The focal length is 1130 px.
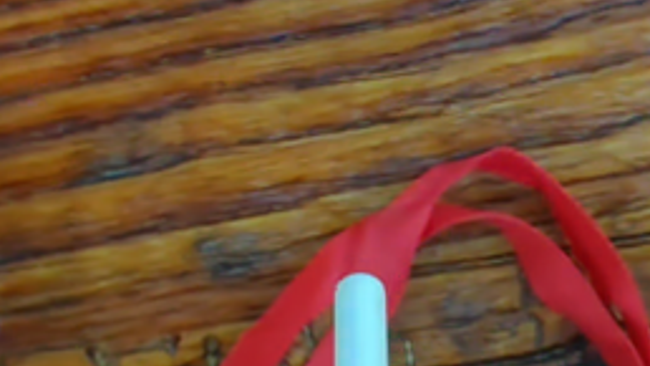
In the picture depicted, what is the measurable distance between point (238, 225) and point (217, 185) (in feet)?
0.064

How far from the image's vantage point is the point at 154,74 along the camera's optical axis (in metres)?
0.500

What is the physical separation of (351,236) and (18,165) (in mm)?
149

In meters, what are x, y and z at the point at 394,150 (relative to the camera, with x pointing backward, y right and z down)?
(-0.495, 0.030, -0.014)

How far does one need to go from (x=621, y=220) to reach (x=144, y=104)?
8.39 inches

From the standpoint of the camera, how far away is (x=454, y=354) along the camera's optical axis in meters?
0.492

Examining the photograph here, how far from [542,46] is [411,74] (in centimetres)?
5.8

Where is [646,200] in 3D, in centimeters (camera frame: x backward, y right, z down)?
(-48.8, 13.9, 0.8)

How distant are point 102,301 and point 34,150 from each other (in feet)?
0.237

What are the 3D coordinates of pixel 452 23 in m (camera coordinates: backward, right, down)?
(-0.494, 0.055, -0.069)

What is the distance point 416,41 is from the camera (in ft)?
1.623

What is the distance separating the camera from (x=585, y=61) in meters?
0.491

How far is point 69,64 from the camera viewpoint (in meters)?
0.502

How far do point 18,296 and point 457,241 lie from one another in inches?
7.60

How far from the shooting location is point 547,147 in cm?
49.1

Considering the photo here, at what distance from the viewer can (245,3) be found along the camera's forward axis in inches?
19.61

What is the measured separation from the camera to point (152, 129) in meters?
0.500

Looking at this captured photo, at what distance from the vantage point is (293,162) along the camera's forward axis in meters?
0.497
